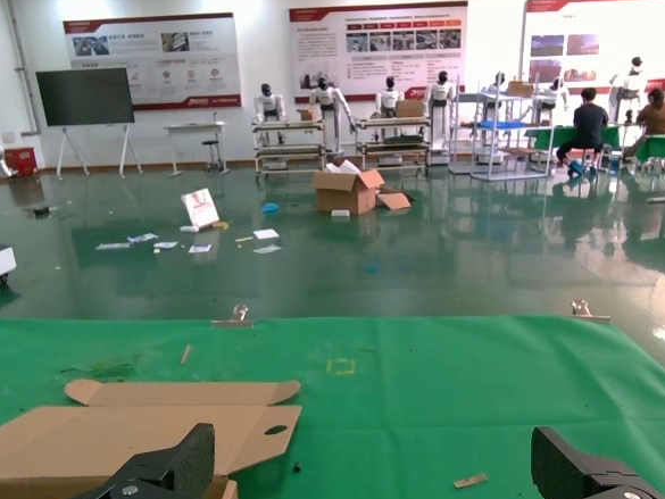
> For pixel (133,306) and pixel (169,358), whose distance to the camera is larger? Answer in JSON.
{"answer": "pixel (133,306)"}
> What distance separates pixel (105,55) from the camera? Answer in feet. Answer in JSON.
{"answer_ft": 23.3}
> Which is the more faraway one, pixel (480,306) or pixel (15,238)? Answer in JSON.
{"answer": "pixel (15,238)"}
> How far off is pixel (472,24) from whoever took this picture? Answer in feet. Answer in JSON.
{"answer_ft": 22.5}
> What's the straight distance from pixel (15,238) over to pixel (472,24)? Answer in feet. Answer in JSON.
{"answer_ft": 22.1}
> how far pixel (169,358) from pixel (480,306)
Answer in feet. Answer in JSON.
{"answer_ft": 7.7}
> What distance is pixel (106,133) from the camera at? Answer in feet. Answer in JSON.
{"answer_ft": 24.5}
